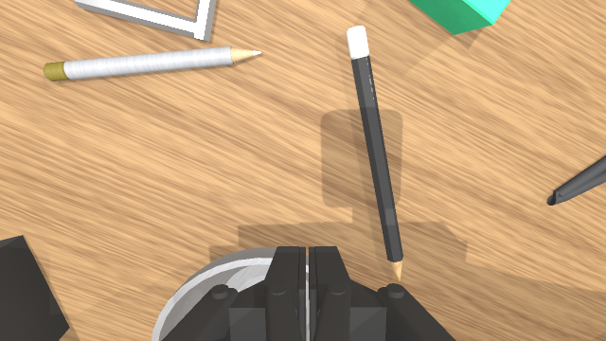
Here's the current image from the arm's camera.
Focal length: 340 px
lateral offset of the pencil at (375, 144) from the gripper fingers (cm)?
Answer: I'd say 3.2 cm to the right.
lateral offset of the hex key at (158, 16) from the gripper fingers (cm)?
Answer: I'd say 6.2 cm to the left.
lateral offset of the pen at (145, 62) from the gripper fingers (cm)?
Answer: I'd say 6.9 cm to the left.
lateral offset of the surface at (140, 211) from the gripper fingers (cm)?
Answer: I'd say 8.4 cm to the left.
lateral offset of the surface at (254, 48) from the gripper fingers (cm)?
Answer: I'd say 2.4 cm to the left.
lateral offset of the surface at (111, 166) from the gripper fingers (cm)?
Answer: I'd say 9.5 cm to the left.
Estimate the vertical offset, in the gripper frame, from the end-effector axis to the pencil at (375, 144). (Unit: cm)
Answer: A correction of 3.9 cm up.
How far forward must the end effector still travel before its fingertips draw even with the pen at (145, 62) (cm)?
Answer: I'd say 3.8 cm.
